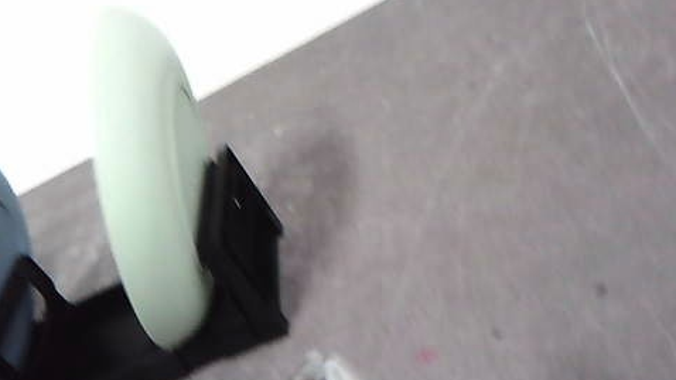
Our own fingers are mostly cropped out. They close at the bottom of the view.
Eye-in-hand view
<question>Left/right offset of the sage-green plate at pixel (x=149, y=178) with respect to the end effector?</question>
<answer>8.5 centimetres left.</answer>
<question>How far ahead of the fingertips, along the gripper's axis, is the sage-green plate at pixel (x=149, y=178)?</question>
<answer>18.7 centimetres.</answer>
